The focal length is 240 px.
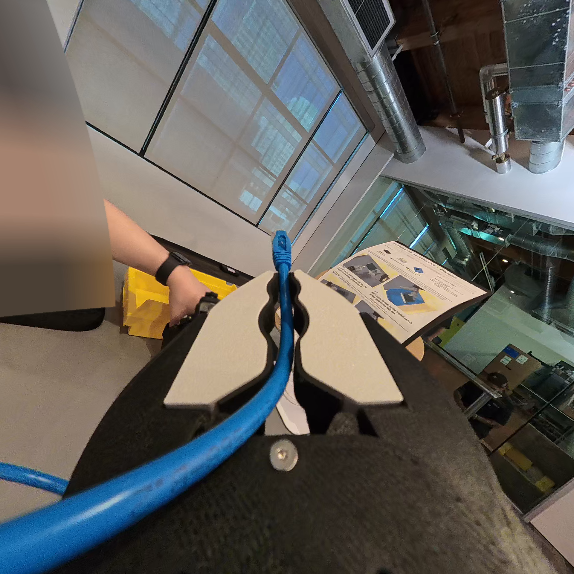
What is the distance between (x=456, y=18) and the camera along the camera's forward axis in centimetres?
198.7

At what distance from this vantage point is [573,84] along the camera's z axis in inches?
61.50

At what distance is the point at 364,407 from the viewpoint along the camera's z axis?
0.208ft

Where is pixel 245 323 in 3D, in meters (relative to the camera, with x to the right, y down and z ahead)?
(-0.016, 0.014, 0.090)

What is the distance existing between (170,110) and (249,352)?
3.139 metres

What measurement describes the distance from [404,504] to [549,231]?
4.086 m

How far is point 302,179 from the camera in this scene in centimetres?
346.6

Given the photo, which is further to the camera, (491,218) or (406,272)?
(491,218)

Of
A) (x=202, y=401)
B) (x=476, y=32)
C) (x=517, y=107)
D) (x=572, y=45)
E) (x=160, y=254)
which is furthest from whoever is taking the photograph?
(x=476, y=32)

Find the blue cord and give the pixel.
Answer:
(284, 311)

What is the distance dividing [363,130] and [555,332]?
17.156 feet

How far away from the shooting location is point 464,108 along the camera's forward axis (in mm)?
2980

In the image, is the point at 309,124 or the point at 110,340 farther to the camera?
the point at 309,124

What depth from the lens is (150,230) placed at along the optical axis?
280.4cm

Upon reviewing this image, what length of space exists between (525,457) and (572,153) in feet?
10.580

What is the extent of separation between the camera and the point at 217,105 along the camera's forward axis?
255.6cm

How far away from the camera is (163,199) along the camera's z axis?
2.705 metres

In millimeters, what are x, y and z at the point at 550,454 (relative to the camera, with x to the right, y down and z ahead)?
(2867, 1823, 2620)
